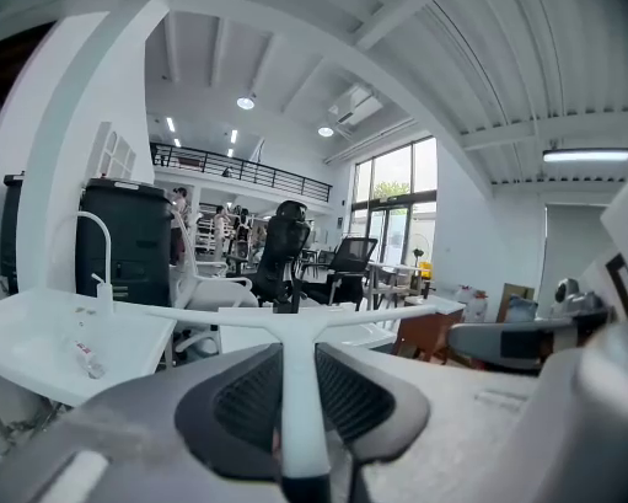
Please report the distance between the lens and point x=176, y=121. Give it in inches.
158.8 in from the camera.
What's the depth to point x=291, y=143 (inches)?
238.5 in or so.
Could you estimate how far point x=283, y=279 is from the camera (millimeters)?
It's about 1474 mm away.
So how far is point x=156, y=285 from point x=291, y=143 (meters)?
6.634 m or so.
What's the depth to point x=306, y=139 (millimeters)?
Close to 6289 mm.
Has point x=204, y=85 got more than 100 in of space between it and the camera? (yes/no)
yes
